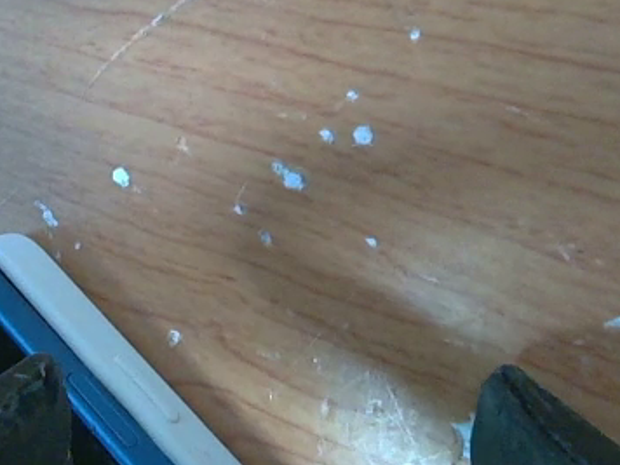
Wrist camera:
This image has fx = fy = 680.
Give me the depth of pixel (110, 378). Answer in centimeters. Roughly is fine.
13
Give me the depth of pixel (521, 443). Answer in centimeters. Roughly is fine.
8
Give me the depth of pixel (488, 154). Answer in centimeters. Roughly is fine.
10
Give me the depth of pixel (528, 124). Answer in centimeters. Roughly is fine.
9
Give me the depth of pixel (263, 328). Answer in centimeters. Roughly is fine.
12
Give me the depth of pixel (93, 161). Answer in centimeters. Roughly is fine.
14
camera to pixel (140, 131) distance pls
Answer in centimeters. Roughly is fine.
13
